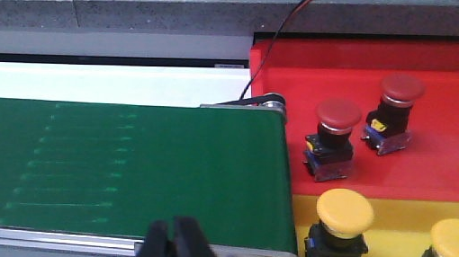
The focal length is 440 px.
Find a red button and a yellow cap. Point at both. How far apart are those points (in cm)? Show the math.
Red button: pixel (339, 114), depth ≈ 38.6 cm
Yellow cap: pixel (344, 208), depth ≈ 31.3 cm
Difference in the image plane ≈ 7.4 cm
Depth difference = 38.6 − 31.3 = 7.3 cm
Straight-line distance = √(difference in the image plane² + depth difference²) = √(7.4² + 7.3²) = 10.4 cm
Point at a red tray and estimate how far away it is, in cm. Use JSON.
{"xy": [308, 71], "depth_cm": 57.1}
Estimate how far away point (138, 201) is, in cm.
33.7
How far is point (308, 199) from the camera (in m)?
0.38
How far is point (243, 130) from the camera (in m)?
0.39
